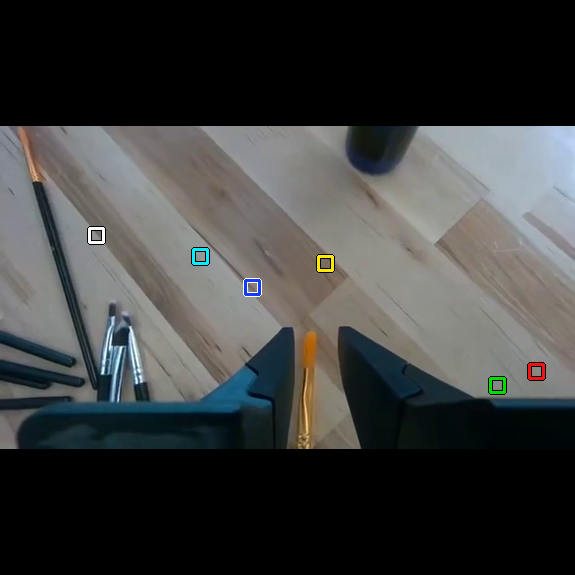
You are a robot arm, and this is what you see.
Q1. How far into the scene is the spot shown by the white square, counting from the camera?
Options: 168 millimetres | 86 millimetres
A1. 168 millimetres

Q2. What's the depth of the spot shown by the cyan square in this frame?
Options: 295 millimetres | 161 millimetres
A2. 161 millimetres

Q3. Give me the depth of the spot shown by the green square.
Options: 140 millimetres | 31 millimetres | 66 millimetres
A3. 140 millimetres

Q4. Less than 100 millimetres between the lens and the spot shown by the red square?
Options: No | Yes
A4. No

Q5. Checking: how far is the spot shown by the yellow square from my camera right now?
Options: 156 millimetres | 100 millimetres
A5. 156 millimetres

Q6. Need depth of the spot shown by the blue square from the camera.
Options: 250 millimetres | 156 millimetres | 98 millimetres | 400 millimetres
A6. 156 millimetres

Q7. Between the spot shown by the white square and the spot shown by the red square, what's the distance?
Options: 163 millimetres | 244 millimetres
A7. 244 millimetres

